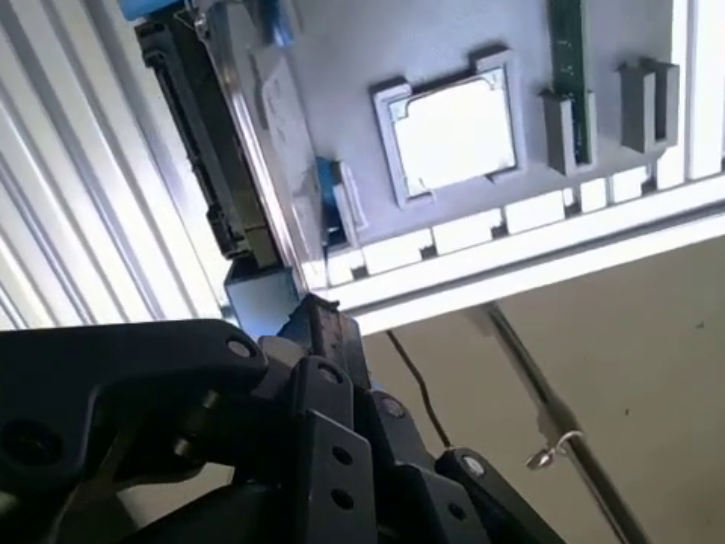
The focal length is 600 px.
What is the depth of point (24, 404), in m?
0.076
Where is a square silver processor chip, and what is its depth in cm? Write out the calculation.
Position in the image: (450, 132)
Endpoints: (386, 147), (510, 121)
Apparent size = sqrt((510 - 386)**2 + (147 - 121)**2) = 127 px
Actual size ~ 5.9 cm
Distance = focal length * actual size / apparent size = 600 * 5.9 / 127 = 27.9 cm
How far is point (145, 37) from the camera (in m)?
0.140
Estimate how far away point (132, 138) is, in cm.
30.4
